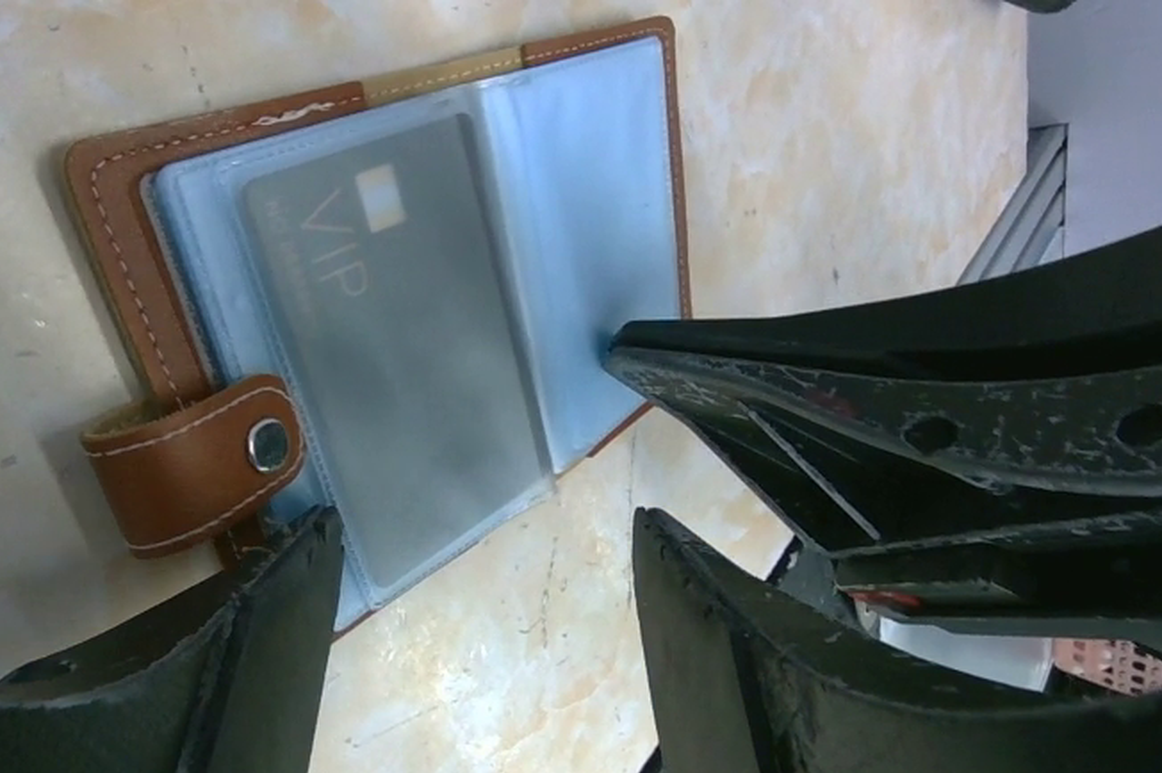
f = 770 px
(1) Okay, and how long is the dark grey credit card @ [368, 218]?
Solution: 86 mm.
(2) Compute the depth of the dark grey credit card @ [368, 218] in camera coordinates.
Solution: 144 mm.
